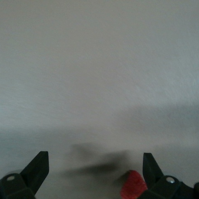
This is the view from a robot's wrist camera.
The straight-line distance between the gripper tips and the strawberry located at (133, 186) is 4.8 centimeters.
